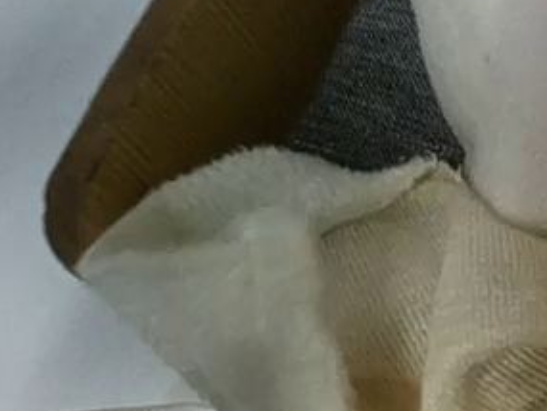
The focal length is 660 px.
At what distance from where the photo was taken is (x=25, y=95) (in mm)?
303

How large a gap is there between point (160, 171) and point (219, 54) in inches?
0.88

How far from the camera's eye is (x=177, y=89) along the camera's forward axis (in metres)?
0.10

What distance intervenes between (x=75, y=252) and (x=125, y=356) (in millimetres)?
126

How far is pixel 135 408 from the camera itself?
0.675ft

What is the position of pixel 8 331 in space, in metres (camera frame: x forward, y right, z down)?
(0.244, -0.103, 0.052)

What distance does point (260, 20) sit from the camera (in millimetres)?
115

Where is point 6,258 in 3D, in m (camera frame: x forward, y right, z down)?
(0.261, -0.111, 0.024)

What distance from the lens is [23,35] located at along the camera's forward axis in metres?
0.33

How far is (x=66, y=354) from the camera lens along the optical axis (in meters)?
0.23

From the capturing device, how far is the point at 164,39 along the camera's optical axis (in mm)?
100

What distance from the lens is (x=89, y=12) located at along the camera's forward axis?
1.001 ft

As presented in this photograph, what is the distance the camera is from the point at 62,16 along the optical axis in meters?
0.31

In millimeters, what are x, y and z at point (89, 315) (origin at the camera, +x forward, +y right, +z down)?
(229, -65, 40)
